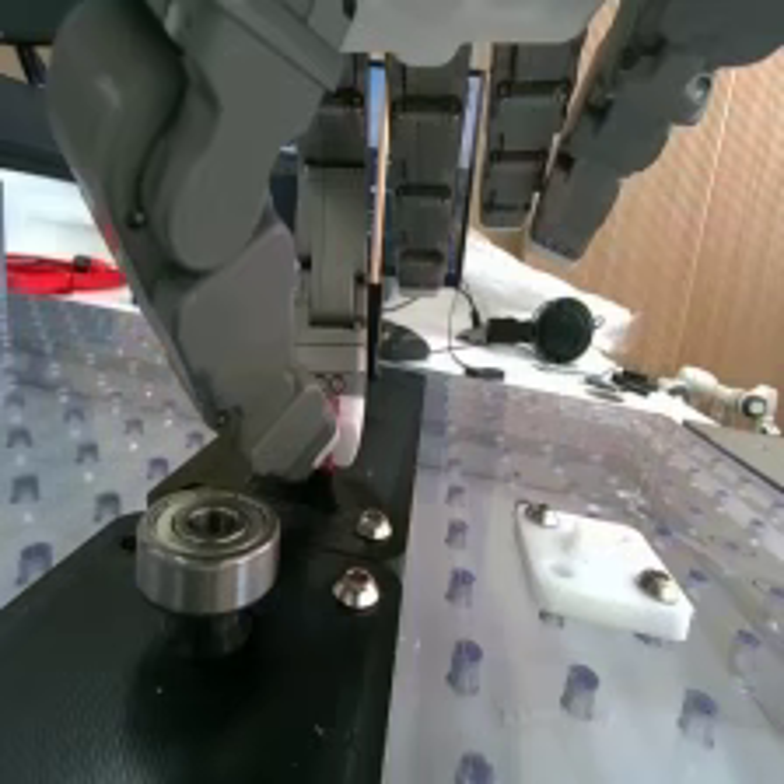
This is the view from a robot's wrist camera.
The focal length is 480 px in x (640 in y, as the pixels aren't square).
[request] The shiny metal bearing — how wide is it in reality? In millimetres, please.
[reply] 22 mm.
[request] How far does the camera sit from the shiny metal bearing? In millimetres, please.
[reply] 75 mm.
